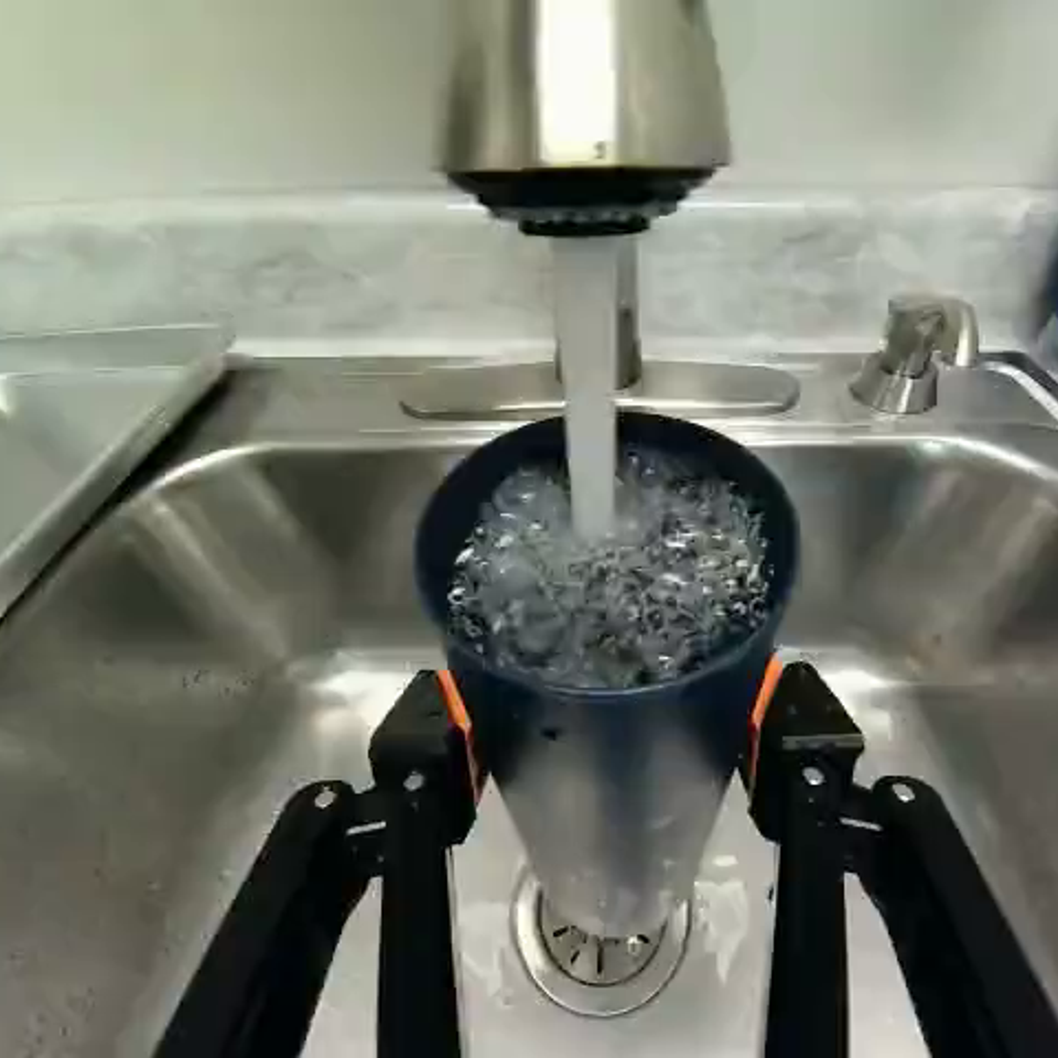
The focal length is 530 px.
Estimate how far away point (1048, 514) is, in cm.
29.7
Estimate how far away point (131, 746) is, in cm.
28.7
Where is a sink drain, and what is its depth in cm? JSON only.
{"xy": [591, 975], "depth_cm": 31.7}
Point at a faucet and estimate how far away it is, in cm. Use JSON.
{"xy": [920, 320], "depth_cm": 30.1}
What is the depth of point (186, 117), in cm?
32.5
